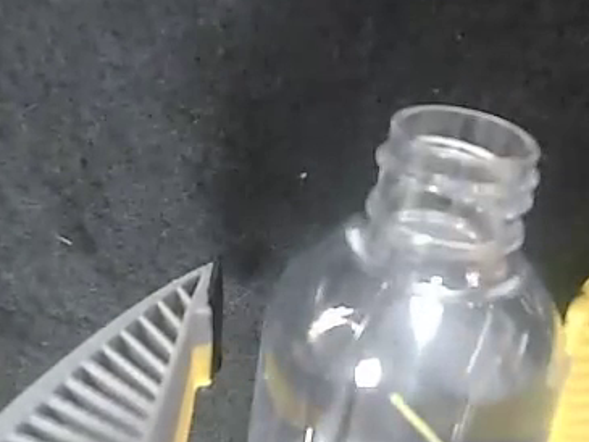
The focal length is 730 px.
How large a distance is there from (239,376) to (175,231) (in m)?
0.032

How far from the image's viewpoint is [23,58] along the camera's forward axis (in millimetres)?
127

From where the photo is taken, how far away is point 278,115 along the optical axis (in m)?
0.120

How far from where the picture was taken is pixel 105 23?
120mm

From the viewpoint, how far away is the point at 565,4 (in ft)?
0.342

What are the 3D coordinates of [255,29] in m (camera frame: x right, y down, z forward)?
(-0.006, -0.030, 0.115)

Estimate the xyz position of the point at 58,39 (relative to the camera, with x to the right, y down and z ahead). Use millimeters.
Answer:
(-40, -31, 124)

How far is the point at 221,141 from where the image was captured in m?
0.124

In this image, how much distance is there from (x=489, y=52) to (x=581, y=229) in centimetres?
3.2

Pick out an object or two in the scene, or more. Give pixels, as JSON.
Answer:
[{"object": "clear bottle", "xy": [418, 342]}]

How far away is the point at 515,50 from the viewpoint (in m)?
0.108

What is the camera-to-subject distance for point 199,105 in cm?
12.3

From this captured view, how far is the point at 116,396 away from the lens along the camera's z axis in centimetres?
10.0

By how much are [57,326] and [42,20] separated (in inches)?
2.38

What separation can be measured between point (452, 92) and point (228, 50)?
3.6cm
